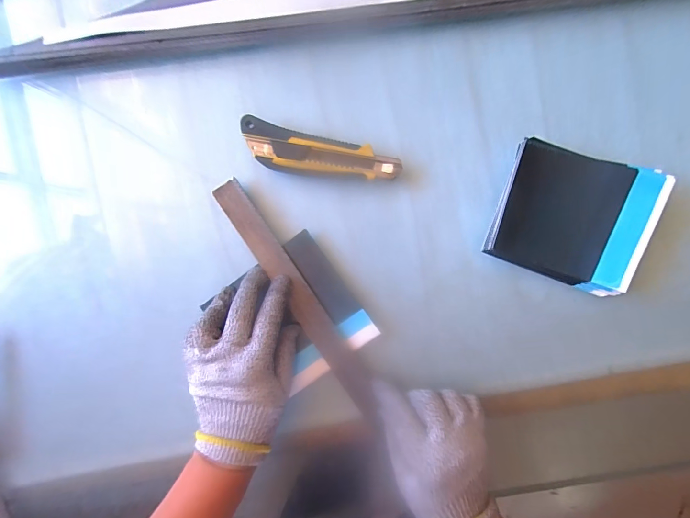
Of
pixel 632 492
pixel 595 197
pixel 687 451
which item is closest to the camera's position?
pixel 595 197

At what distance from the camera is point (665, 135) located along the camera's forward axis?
1.110 ft

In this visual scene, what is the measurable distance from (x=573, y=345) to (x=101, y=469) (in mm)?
495

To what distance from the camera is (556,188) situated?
0.32 m

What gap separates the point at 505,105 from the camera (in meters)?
0.35

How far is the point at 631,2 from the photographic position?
32.3 centimetres

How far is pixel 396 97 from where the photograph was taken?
1.171 ft

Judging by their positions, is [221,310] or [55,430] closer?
[221,310]

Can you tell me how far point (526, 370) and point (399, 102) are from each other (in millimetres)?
284

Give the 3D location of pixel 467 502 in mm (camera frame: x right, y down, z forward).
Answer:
(99, 196, 294)

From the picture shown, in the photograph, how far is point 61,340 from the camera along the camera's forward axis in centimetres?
38.3

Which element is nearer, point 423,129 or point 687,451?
point 423,129

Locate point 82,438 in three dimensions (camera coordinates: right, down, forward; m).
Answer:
(-0.278, 0.190, 0.387)

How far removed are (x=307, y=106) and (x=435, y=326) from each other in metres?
0.25

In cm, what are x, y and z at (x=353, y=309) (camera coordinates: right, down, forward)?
(0.9, 4.9, 35.5)

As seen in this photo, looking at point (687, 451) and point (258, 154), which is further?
point (687, 451)

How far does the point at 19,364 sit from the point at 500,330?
1.649 ft

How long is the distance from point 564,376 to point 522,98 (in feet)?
0.88

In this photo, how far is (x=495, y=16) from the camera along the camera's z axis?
1.106 ft

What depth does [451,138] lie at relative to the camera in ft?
1.15

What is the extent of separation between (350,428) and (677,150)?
408 mm

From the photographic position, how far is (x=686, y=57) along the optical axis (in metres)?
0.33

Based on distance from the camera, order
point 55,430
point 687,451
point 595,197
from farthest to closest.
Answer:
point 687,451
point 55,430
point 595,197
